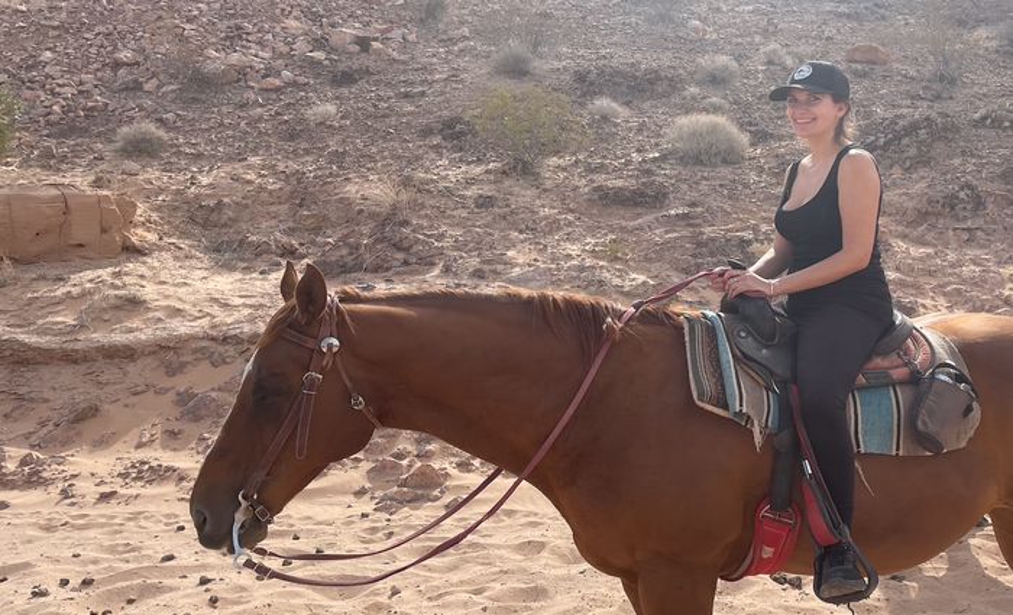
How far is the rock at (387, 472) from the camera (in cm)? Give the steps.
Edge pixels: (365, 473), (405, 467)
True size ≈ 33.7 cm
Size in pixels = √((405 - 365)² + (473 - 467)²) = 40 px
Focal length ≈ 790 px
Distance = focal length · true size / size in pixels = 790 · 33.7 / 40 = 665.6 cm
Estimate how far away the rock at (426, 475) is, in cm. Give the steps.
Edge pixels: (401, 479), (446, 482)
True size ≈ 36.8 cm
Size in pixels = √((446 - 401)² + (482 - 479)²) = 45 px
Distance = focal length · true size / size in pixels = 790 · 36.8 / 45 = 646.0 cm
